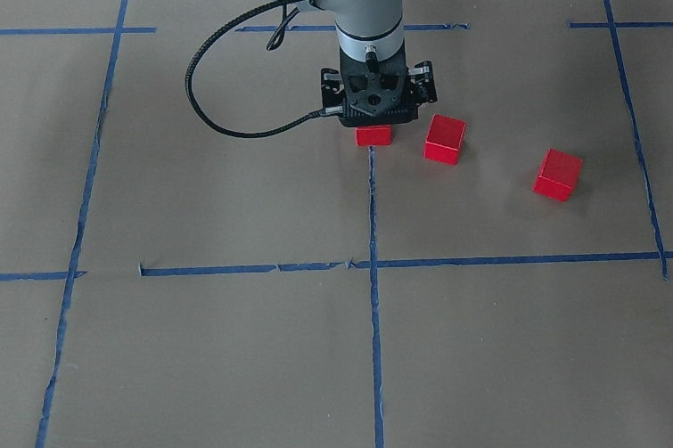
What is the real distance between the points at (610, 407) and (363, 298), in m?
0.341
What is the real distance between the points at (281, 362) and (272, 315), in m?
0.062
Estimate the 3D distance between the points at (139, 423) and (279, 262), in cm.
25.3
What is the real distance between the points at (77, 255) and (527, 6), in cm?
77.5
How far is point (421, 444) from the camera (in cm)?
74.7
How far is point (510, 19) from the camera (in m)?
1.014
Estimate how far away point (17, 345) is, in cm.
77.6
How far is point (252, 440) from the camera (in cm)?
74.2
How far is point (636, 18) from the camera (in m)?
1.025
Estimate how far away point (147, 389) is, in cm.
75.5
